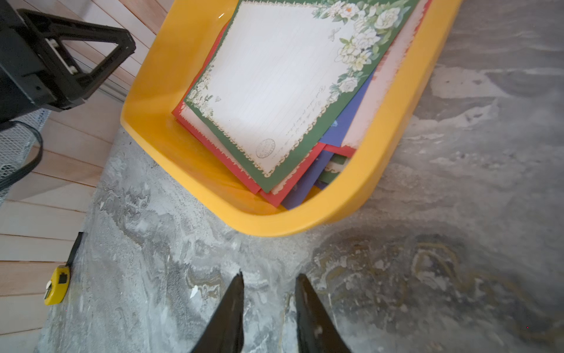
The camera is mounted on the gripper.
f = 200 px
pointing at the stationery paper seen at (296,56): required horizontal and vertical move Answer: 0.9 inches right and 3.8 inches up in the gripper frame.
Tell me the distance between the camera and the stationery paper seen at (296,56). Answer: 7.2 inches or so.
